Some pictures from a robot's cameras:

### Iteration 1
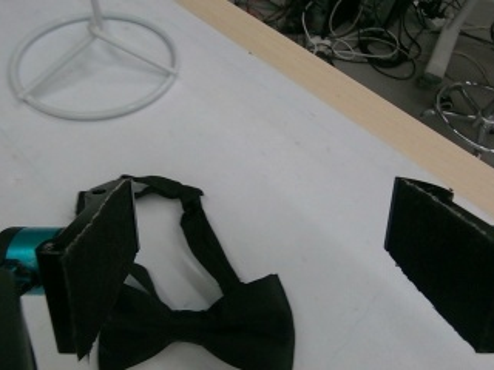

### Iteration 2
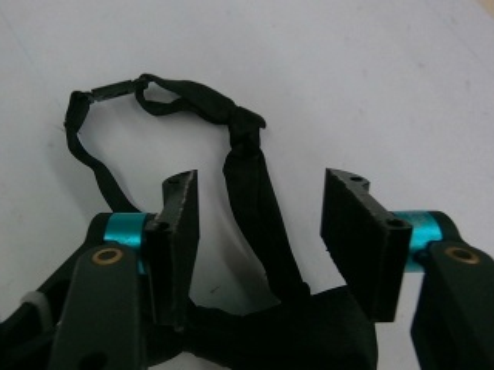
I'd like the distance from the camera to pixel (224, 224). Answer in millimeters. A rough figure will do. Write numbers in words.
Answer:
one hundred thirty-four millimetres
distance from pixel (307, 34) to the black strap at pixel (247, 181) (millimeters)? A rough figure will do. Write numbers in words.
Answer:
eighty-four millimetres
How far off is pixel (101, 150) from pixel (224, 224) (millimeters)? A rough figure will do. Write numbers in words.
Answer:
fifty-nine millimetres
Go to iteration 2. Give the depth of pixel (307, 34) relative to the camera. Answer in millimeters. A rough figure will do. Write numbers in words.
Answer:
one hundred sixty-two millimetres
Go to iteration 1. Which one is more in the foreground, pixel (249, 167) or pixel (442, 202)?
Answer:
pixel (442, 202)
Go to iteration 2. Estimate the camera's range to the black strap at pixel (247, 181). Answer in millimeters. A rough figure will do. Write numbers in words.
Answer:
one hundred twenty-seven millimetres
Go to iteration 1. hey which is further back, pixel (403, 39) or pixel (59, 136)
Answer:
pixel (403, 39)
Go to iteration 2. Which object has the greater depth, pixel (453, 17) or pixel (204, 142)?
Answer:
pixel (453, 17)
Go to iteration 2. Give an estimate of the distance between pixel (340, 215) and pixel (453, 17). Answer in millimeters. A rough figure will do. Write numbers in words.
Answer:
one hundred forty-nine millimetres
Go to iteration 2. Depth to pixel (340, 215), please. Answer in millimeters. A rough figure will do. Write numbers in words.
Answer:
ninety-two millimetres
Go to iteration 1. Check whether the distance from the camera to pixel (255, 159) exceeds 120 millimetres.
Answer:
yes
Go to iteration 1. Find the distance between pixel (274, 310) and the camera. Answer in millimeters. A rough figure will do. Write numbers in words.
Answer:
one hundred sixty-five millimetres
